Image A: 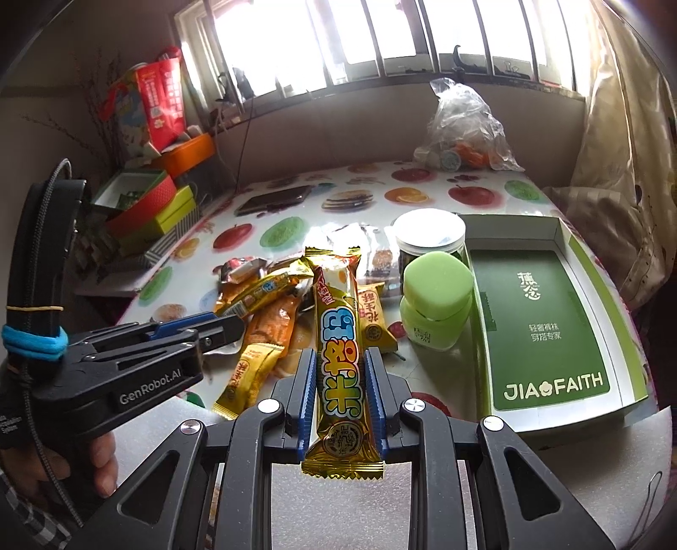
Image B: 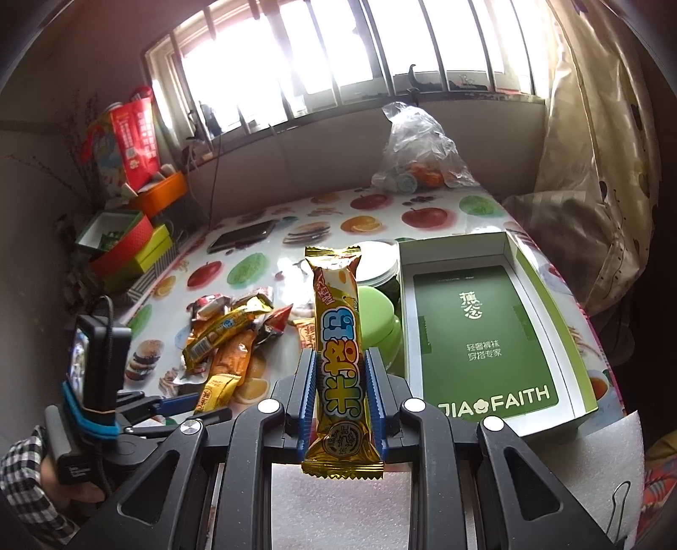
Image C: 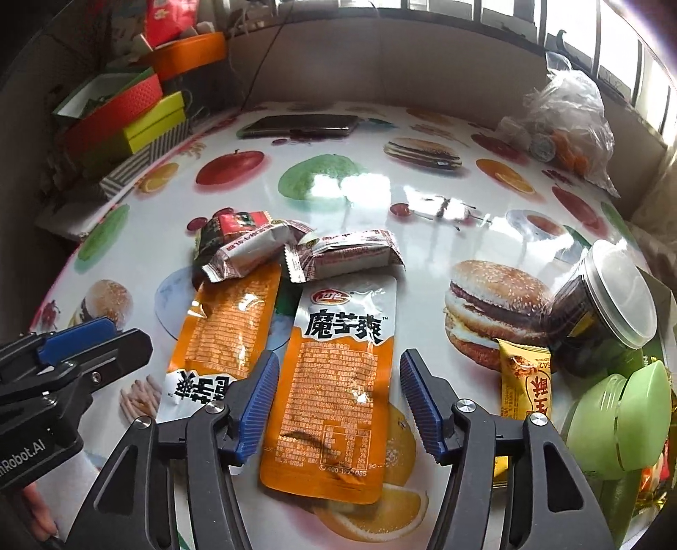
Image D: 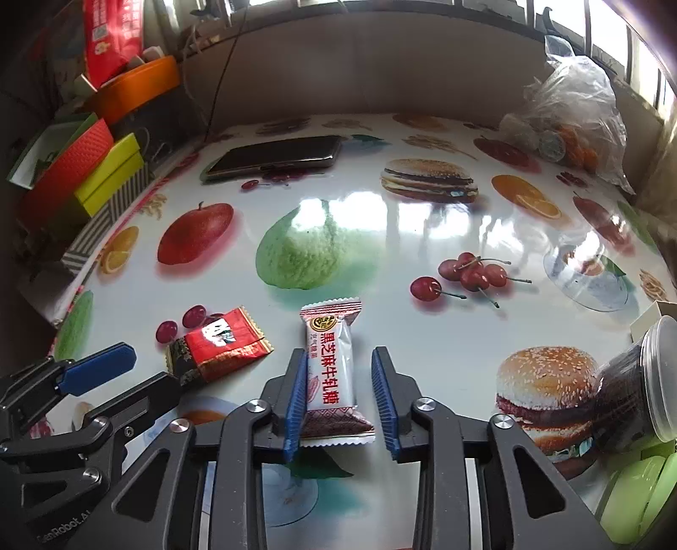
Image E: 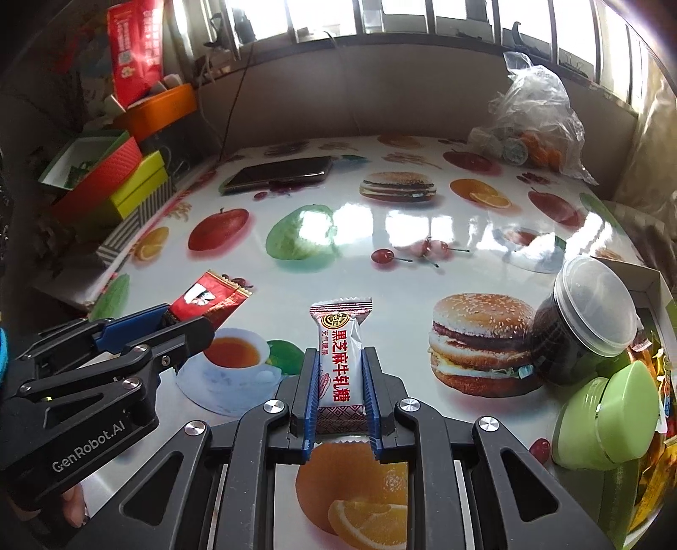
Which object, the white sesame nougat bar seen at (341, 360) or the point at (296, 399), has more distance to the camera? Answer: That's the white sesame nougat bar seen at (341, 360).
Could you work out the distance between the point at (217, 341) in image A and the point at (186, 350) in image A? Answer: My estimate is 0.048 m.
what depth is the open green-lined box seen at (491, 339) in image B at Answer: 0.211 m.
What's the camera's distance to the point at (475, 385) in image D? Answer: 0.112 m.
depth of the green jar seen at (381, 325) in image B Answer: Roughly 0.190 m.
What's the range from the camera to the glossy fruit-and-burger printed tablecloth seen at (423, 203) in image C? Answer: I'd say 0.202 m.
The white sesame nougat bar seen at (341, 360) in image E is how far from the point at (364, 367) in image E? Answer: Roughly 0.012 m.
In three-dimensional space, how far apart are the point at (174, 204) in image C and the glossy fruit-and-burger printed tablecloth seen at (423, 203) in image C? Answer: Just about 0.244 m.
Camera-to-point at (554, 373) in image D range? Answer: 0.105 m from the camera.
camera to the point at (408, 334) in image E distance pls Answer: Around 0.168 m.
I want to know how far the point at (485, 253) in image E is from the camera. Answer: Depth: 0.206 m.
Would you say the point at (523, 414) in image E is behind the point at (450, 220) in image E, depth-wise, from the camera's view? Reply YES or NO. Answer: NO
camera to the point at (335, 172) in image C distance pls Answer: 0.233 m from the camera.
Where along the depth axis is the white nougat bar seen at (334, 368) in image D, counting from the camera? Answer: Looks like 0.103 m.
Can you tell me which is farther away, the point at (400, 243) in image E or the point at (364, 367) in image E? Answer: Probably the point at (400, 243) in image E.
